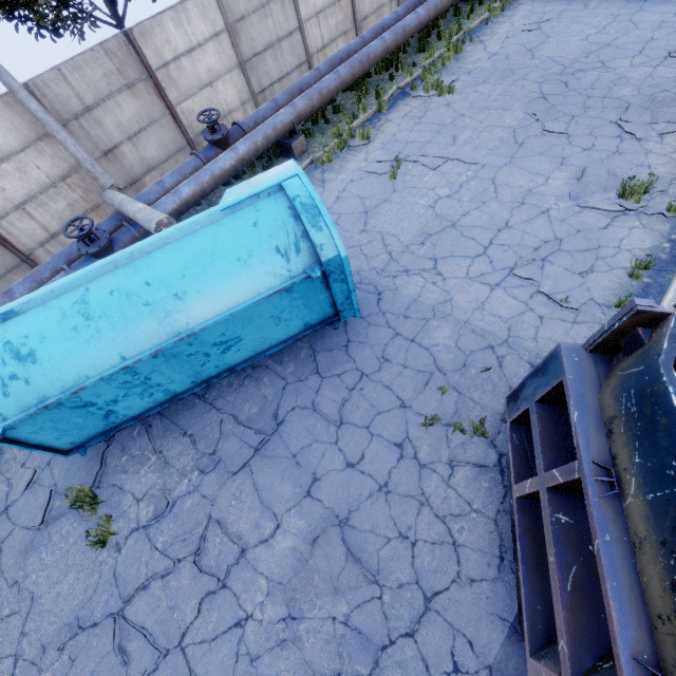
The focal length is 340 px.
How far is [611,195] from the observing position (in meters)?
7.04

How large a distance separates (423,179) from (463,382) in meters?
5.79

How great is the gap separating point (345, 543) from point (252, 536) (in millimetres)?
1379

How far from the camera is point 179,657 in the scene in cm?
436

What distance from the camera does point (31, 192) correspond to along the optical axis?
28.2 feet

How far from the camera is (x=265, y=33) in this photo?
1110 centimetres

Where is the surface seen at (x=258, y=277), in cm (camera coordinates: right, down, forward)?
(-111, -85, 472)

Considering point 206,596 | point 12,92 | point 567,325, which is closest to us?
point 206,596

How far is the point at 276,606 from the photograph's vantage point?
445 centimetres

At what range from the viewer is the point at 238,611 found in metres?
4.51

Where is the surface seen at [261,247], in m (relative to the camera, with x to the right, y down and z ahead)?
(-1.06, -1.25, 4.67)

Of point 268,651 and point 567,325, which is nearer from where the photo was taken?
point 268,651

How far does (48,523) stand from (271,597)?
4277 millimetres

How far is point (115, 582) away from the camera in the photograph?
5031 millimetres

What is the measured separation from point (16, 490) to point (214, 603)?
4636mm

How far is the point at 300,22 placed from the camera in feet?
38.6

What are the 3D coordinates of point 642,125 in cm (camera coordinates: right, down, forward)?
(722, -504, 801)

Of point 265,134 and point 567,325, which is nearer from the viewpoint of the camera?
point 567,325

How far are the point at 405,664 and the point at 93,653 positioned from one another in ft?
13.7

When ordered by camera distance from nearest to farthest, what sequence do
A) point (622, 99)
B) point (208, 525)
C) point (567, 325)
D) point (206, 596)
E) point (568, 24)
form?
1. point (206, 596)
2. point (208, 525)
3. point (567, 325)
4. point (622, 99)
5. point (568, 24)

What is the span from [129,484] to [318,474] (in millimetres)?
3382

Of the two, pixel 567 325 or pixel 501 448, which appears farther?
pixel 567 325

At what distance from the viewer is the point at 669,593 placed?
2029 millimetres
